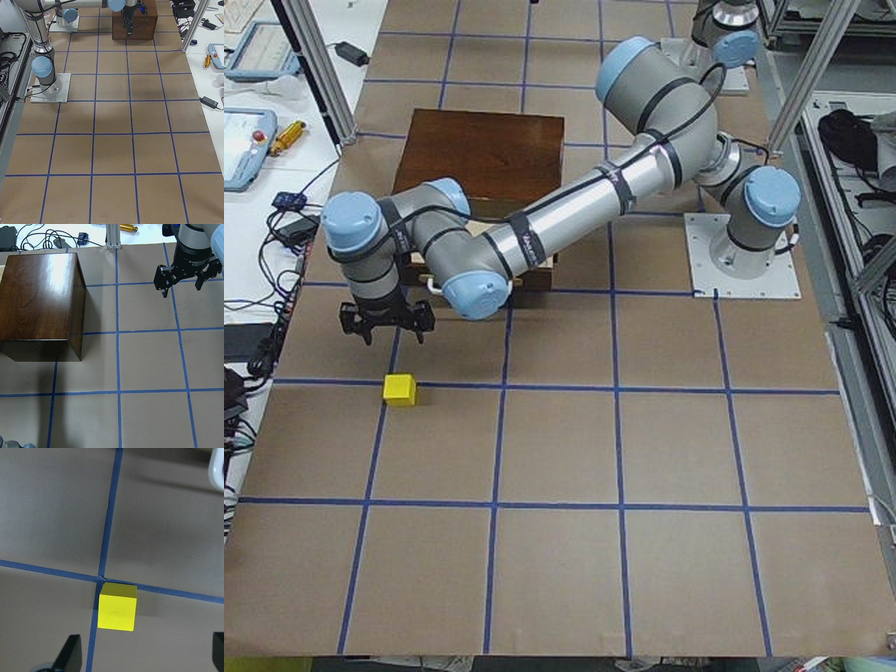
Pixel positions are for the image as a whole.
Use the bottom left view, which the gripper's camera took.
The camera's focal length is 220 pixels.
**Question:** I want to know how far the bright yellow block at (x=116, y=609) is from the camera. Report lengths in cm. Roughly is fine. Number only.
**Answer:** 29

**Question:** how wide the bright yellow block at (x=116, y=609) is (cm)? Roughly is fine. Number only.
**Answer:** 5

